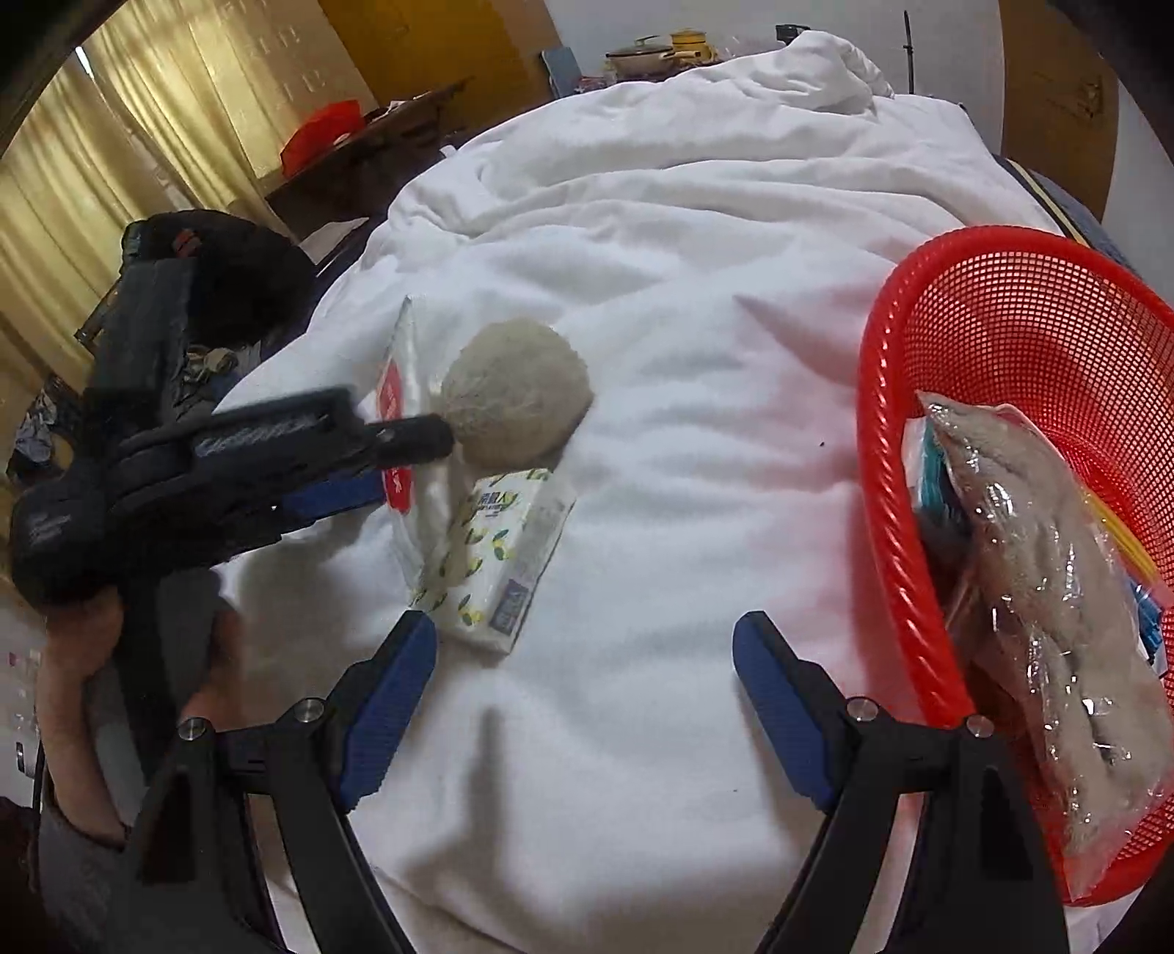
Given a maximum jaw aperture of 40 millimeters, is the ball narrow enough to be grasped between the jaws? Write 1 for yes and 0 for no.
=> 0
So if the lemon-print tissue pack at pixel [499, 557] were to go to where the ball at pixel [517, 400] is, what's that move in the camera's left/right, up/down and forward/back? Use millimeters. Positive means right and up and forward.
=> (3, 64, 23)
